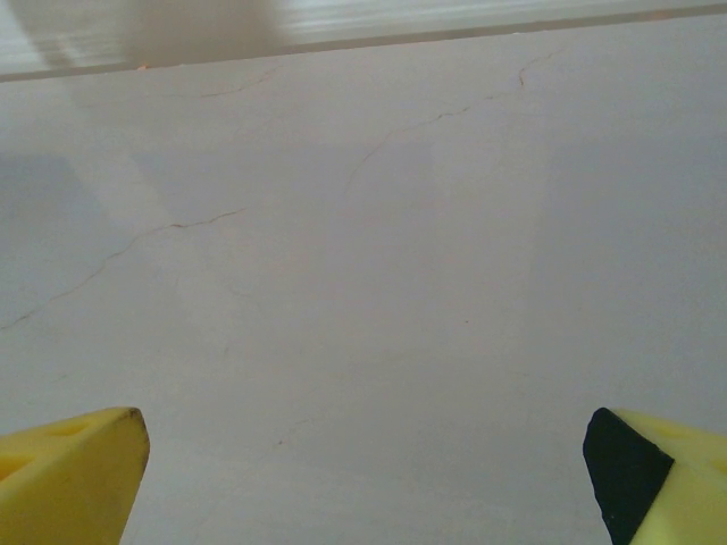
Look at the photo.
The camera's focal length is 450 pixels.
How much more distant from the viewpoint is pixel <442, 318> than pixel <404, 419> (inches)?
about 1.1 in
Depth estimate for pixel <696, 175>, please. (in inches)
about 8.9 in
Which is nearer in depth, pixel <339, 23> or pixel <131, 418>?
pixel <131, 418>
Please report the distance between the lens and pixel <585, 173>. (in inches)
about 9.5 in
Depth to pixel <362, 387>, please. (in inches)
about 7.3 in
